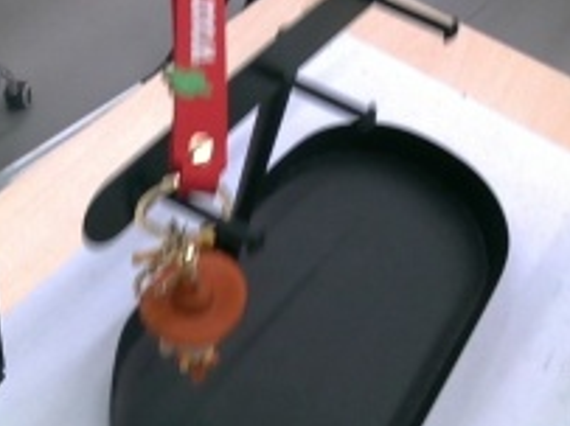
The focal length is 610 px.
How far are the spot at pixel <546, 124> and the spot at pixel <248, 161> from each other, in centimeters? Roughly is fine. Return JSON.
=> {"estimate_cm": 34}
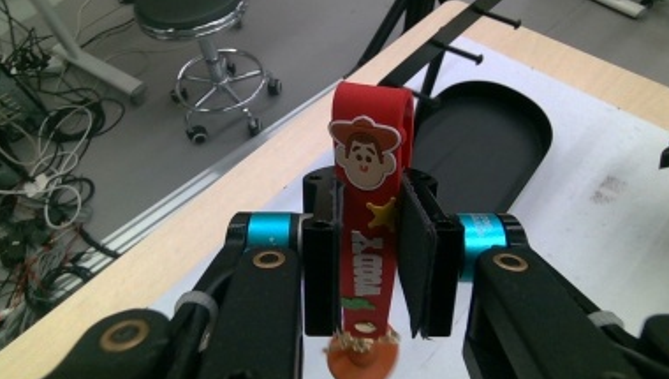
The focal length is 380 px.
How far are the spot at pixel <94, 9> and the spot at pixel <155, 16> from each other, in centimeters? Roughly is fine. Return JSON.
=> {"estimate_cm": 119}
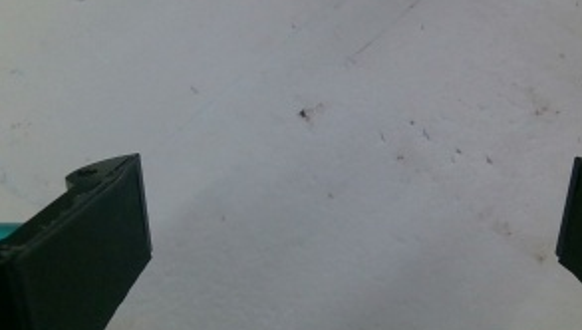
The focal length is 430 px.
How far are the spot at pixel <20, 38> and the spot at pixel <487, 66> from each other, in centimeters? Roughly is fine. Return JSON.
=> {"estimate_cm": 25}
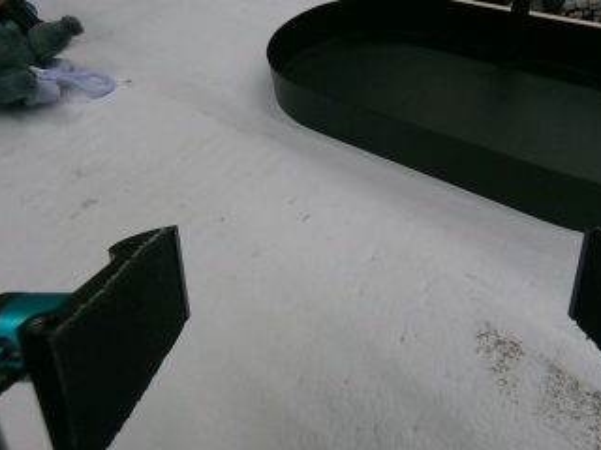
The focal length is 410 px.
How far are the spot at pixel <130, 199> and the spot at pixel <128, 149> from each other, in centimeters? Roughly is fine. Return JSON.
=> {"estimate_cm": 5}
